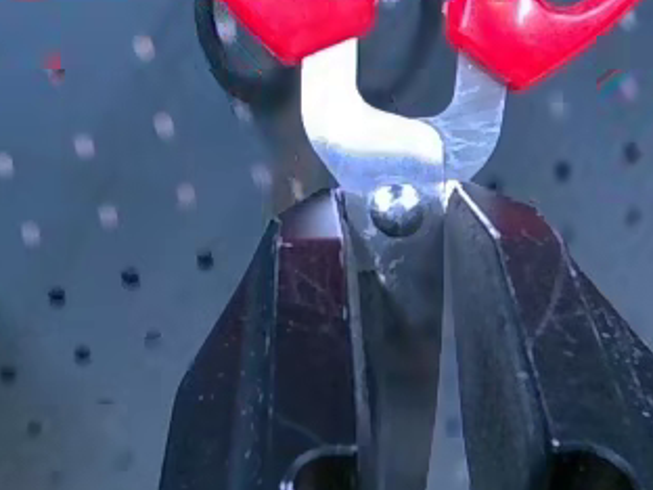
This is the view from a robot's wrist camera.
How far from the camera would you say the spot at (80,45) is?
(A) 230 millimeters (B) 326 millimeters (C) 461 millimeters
A
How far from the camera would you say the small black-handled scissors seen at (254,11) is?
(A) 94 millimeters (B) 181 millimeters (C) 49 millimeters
A
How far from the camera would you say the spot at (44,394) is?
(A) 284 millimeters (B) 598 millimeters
A
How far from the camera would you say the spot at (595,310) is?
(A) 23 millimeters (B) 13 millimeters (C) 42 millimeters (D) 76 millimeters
D
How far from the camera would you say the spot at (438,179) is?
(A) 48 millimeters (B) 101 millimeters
B
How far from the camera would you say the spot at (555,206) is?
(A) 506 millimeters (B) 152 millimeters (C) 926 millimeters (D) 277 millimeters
D
